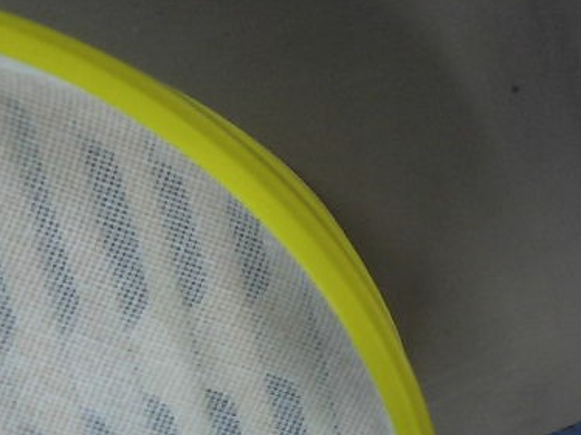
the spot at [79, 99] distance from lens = 16 cm
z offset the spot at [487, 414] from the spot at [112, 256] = 9 cm
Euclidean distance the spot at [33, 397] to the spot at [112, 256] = 4 cm
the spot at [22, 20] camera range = 14 cm
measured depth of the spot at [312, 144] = 25 cm
